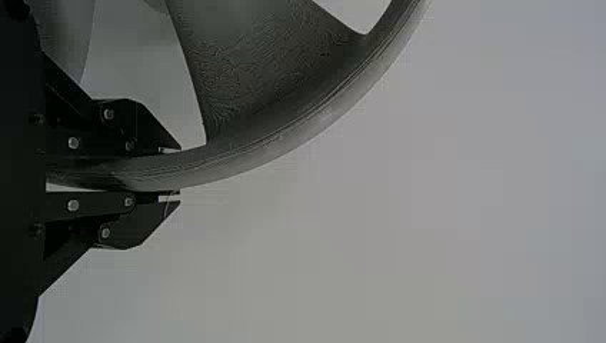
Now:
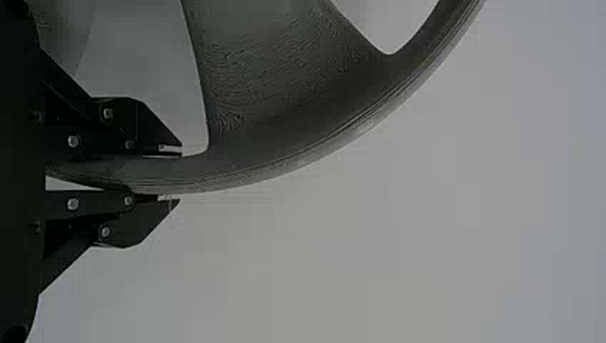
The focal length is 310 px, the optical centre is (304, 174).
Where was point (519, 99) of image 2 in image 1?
[435, 206]
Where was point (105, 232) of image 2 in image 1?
on the gripper
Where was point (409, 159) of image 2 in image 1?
[348, 260]
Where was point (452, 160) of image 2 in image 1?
[385, 259]
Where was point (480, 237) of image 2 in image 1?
[418, 327]
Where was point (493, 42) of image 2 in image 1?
[409, 162]
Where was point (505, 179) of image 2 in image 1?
[432, 274]
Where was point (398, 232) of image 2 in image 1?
[343, 325]
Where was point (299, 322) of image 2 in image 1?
out of view
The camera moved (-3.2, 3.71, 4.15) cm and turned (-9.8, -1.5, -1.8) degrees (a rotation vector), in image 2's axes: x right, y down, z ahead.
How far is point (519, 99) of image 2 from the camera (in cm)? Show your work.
Same point in image 1: (435, 206)
Lens distortion: small
Without the rotation = (435, 206) rotated by (9.8, 1.5, 1.8) degrees = (444, 157)
Disparity in x = 444 - 519 = -75 px
Pixels from centre = 444 - 304 = 140 px
Depth = (focal length · move right - pixels from centre · move ahead) / disparity = (310 · (-3.2) - 140 · 4.15) / (-75) = (-992 - 581) / (-75) = -1573 / (-75) = 21.0 cm
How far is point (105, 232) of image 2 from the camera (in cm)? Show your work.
Same point in image 1: it moves with the camera, so can't triangulate
Depth by eye ≈ 10.9 cm
